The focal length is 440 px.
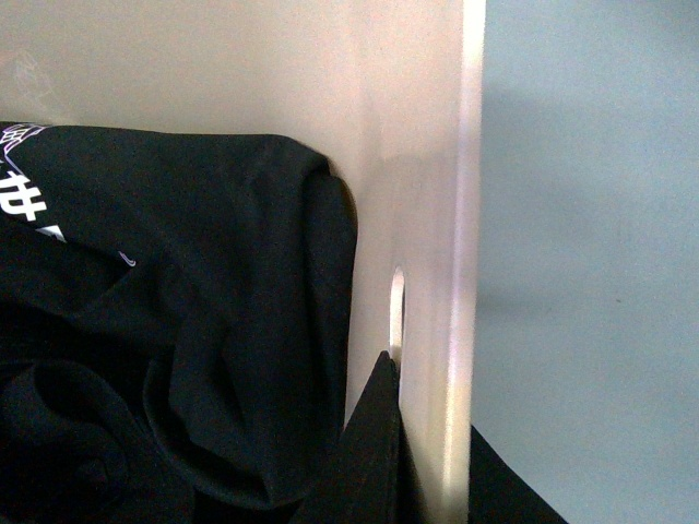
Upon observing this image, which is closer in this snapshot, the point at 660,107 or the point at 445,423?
the point at 445,423

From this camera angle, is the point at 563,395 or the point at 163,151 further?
the point at 563,395

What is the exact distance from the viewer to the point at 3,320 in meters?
0.22

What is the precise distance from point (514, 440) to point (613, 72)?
0.918 feet

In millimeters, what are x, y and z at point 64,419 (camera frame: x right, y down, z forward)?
(-136, 73, 205)

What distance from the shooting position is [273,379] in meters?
0.18

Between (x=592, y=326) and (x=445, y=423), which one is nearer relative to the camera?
(x=445, y=423)

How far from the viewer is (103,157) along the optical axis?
8.13 inches

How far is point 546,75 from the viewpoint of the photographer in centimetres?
31.9

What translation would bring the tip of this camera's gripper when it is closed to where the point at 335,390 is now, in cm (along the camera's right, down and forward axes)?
(-1.4, 3.0, 8.4)

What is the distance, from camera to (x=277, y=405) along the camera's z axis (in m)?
0.18

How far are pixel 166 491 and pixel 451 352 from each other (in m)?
0.20

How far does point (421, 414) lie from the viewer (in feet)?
0.23

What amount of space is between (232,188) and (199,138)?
0.03 metres

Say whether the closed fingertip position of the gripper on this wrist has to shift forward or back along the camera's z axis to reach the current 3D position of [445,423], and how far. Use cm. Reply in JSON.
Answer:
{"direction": "back", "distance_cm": 3.8}

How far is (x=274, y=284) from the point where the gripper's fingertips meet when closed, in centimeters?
10.0

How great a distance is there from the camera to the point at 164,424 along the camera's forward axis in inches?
7.76

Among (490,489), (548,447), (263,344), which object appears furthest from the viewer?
(548,447)

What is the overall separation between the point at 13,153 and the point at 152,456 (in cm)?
16.2

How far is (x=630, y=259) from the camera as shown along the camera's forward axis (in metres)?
0.31

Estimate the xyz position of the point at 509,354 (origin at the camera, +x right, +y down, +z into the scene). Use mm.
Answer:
(111, 60, 300)

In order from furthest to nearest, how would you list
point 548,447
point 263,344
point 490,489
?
point 548,447 > point 263,344 > point 490,489

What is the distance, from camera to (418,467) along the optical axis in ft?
0.23

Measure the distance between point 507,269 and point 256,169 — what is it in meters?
0.19

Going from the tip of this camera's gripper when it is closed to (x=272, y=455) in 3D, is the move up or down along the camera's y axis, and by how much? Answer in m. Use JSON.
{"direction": "down", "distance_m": 0.053}

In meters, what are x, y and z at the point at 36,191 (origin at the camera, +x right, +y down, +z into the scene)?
(-0.157, -0.038, 0.216)

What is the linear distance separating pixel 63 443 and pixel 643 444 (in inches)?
14.14
